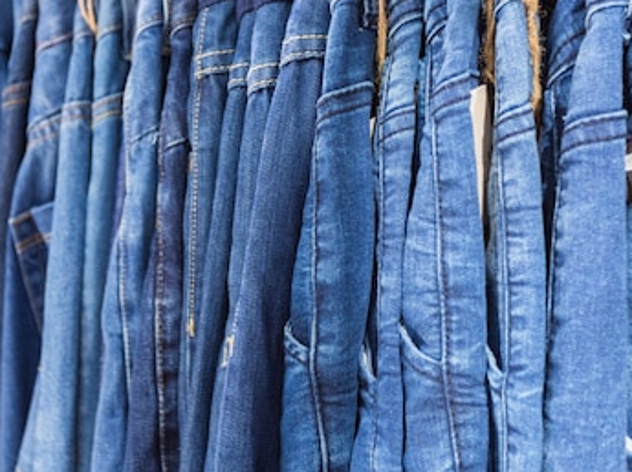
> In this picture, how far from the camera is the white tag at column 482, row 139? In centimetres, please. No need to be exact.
106 centimetres
